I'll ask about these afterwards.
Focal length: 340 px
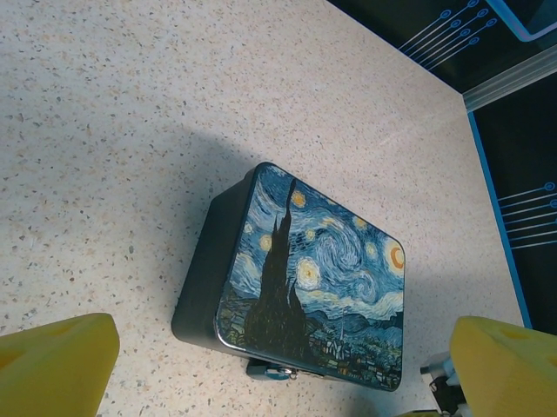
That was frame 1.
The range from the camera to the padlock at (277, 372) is 24.8 cm.
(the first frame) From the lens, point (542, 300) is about 66.9 cm away.
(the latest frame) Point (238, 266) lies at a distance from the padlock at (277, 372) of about 9.7 cm.
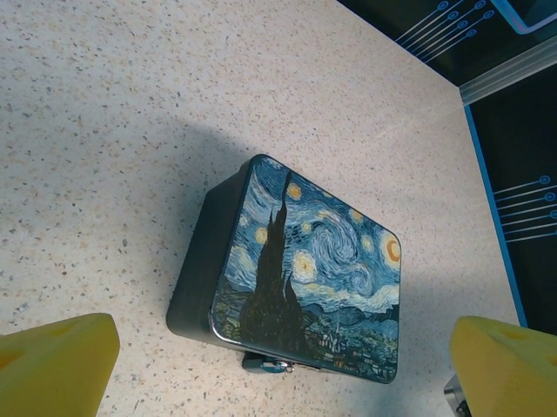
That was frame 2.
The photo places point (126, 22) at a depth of 28.8 cm.
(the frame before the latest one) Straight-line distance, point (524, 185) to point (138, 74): 78.3 cm.
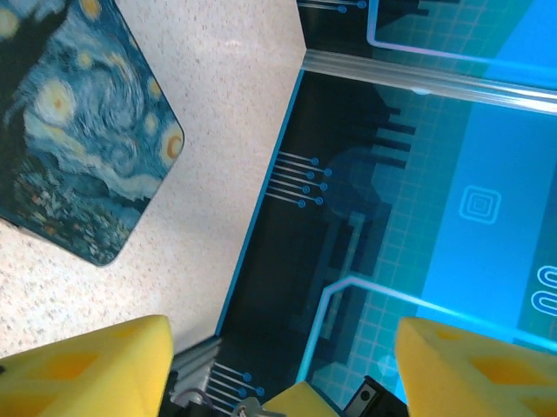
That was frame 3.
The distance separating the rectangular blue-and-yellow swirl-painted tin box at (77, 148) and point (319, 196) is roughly 66.8 cm.
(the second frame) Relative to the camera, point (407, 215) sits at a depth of 48.7 cm.
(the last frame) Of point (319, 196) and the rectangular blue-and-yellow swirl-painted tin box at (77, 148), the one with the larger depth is point (319, 196).
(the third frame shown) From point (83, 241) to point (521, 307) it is 81.8 cm.
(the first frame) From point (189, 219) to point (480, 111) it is 81.6 cm.
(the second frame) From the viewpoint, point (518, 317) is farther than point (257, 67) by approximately 28.6 cm.
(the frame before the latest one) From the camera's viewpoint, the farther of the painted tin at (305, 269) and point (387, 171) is point (387, 171).
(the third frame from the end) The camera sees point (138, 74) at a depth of 28.7 cm.
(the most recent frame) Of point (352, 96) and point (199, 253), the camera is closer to point (199, 253).
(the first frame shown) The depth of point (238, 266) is 20.7 cm.
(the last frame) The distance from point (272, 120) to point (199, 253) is 33.5 cm.
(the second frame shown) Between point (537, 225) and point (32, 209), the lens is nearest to point (32, 209).
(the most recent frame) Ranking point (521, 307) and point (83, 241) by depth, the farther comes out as point (521, 307).
